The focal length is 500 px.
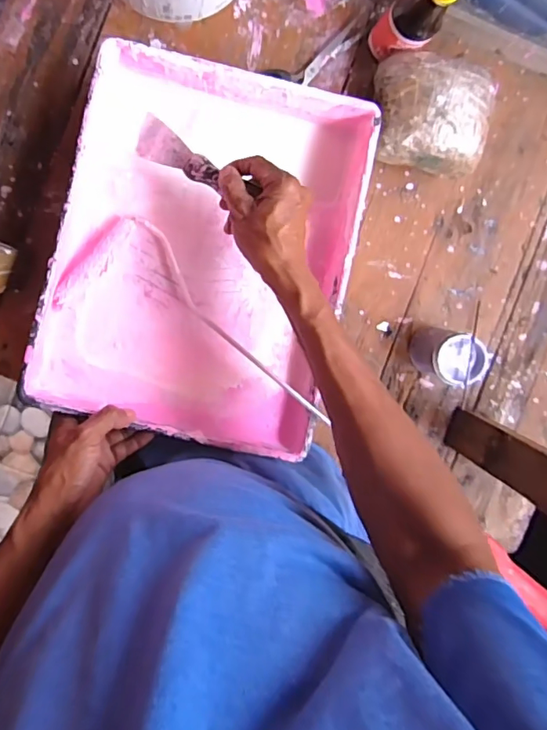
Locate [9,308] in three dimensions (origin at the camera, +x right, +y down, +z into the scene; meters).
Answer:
(-0.294, -0.067, 0.512)

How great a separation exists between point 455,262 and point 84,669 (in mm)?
529

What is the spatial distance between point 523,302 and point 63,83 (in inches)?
23.09

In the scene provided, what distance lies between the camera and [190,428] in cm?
49.2

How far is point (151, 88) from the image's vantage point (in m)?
0.452

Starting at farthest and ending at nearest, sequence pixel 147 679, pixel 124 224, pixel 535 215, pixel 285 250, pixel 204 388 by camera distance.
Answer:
pixel 535 215, pixel 204 388, pixel 124 224, pixel 285 250, pixel 147 679

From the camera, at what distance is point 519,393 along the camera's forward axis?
658 millimetres

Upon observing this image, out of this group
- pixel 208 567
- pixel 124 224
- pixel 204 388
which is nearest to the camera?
pixel 208 567

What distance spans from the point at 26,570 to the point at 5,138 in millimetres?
421

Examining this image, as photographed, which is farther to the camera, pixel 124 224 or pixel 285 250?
pixel 124 224

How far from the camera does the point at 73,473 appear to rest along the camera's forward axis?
40.1 centimetres

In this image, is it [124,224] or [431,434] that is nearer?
[124,224]

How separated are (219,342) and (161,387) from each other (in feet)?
0.240

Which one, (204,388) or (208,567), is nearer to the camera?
(208,567)

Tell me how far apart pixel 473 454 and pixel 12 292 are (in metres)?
0.538

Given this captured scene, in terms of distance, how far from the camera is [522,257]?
2.025ft

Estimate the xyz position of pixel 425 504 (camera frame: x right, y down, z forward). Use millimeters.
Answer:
(93, 82, 363)

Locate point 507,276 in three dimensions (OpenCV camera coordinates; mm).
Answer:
(266, -115, 615)

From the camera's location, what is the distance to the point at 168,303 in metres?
0.486

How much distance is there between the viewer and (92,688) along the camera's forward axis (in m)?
0.260

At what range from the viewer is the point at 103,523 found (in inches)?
14.13

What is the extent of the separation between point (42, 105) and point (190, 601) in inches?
19.32

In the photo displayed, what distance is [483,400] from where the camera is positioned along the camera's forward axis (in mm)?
652
